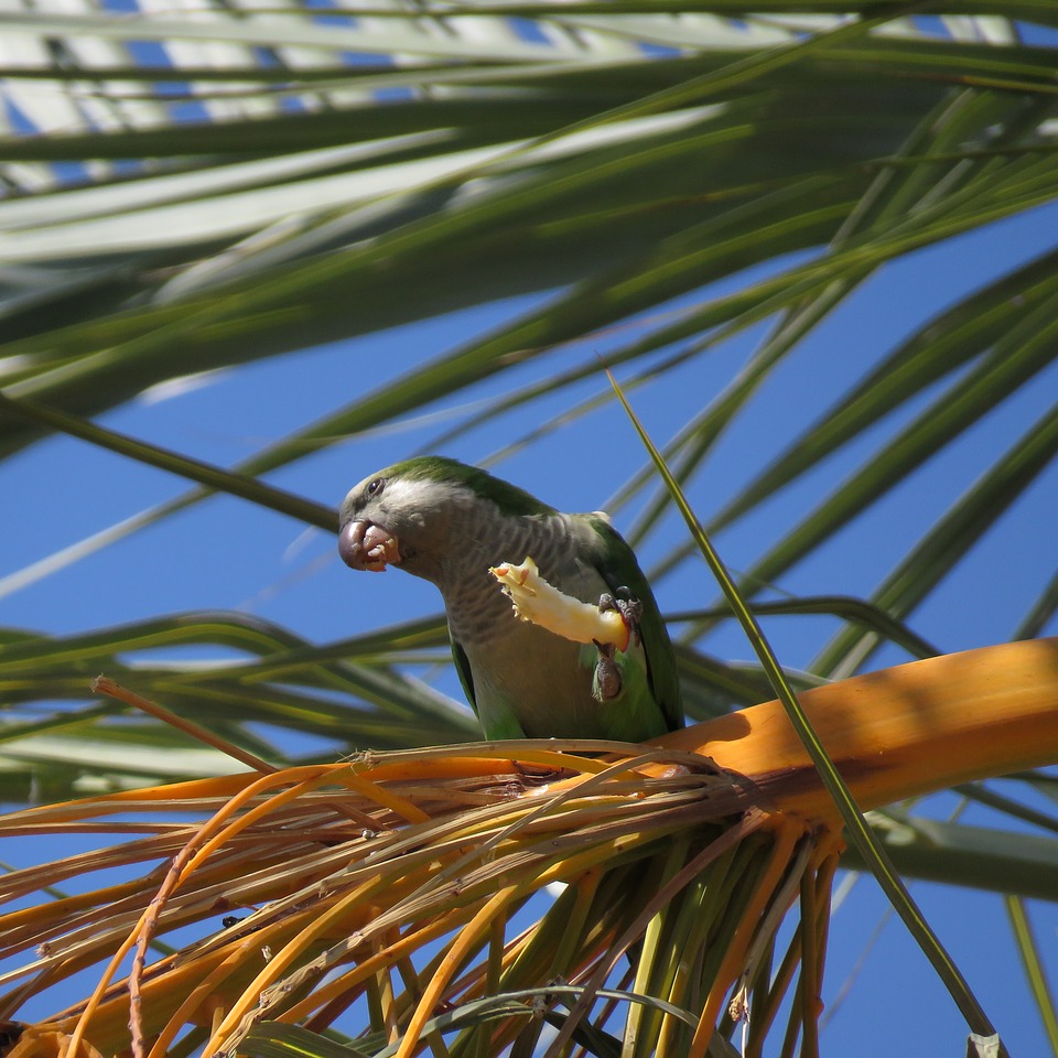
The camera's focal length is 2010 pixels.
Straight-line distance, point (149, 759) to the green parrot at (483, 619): 13.0 centimeters.
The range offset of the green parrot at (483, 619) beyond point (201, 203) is 8.9 centimeters.
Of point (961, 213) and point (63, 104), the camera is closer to point (961, 213).
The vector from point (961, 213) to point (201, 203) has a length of 19.1 centimeters.
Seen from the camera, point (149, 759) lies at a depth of 51.6 centimeters.
